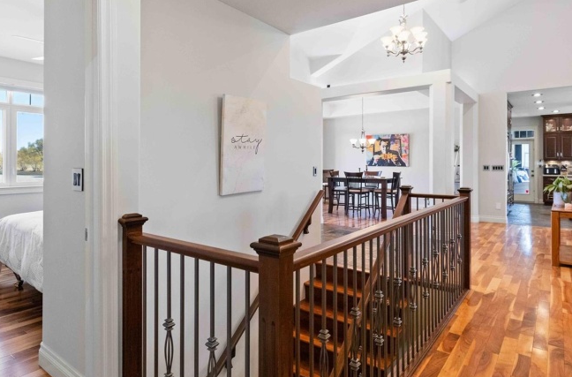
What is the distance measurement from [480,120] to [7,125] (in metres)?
9.00

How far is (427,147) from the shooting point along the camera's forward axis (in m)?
9.83

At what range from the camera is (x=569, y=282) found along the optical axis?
3.92 m

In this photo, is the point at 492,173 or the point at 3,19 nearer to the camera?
the point at 3,19

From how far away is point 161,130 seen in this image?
2.46 m

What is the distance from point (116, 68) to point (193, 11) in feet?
4.41

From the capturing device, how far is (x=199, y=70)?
2.76m

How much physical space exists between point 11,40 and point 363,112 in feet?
28.5

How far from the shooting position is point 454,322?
293 cm

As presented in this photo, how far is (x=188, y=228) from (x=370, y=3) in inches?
97.6

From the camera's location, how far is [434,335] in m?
2.62

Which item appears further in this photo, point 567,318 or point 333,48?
point 333,48

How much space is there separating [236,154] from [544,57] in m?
7.21

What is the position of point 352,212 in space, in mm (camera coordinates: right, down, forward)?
(1445, 513, 7925)

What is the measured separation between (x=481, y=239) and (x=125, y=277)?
5.86 meters

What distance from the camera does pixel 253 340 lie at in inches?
138

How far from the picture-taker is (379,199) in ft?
27.7

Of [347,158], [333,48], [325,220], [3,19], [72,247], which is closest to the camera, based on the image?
[72,247]

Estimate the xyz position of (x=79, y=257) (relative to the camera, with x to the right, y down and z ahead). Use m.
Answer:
(-1.20, 0.40, 1.96)

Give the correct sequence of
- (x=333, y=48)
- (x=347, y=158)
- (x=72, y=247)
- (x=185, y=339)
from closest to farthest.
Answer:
(x=72, y=247), (x=185, y=339), (x=333, y=48), (x=347, y=158)

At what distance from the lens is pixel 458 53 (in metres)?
8.14

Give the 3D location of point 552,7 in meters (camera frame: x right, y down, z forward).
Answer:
(5.14, -3.53, 7.12)

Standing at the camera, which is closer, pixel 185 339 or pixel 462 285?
pixel 185 339
